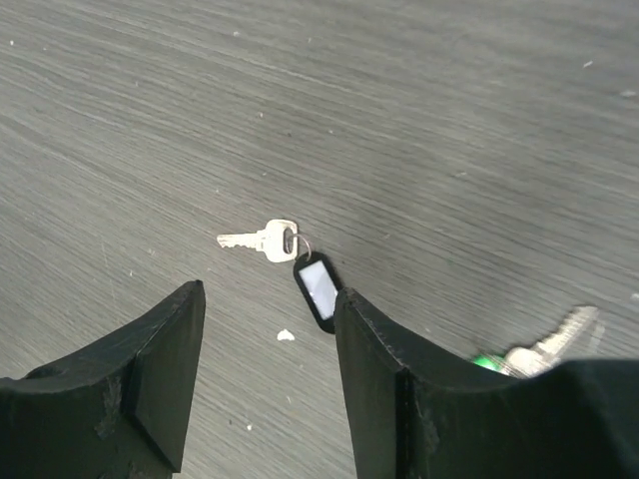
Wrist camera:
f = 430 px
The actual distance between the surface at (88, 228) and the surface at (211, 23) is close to 162 mm.
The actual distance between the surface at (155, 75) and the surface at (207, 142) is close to 61 mm.
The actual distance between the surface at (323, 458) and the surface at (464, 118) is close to 200 mm.
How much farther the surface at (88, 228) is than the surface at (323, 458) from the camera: 46 mm.
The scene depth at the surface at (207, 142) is 265 mm.
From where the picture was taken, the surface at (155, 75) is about 275 mm away.
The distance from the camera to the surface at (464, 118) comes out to 225 mm.
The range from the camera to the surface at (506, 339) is 220 mm.
